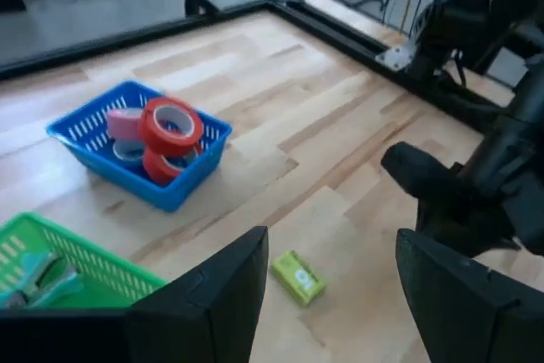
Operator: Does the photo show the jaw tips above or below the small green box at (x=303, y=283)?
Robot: above
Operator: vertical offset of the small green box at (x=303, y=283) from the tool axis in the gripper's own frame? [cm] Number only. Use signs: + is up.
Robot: -13.5
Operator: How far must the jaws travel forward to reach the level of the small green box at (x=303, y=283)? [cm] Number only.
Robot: 15.6
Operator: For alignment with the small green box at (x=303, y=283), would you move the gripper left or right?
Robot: left
